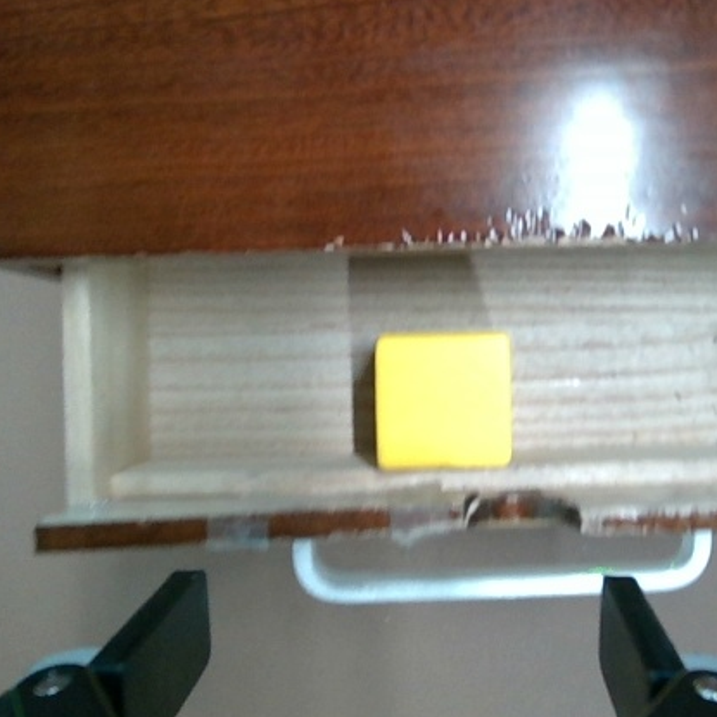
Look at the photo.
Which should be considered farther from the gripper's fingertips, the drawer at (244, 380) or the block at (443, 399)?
the drawer
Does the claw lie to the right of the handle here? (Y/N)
N
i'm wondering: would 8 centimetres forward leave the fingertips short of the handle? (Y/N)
Y
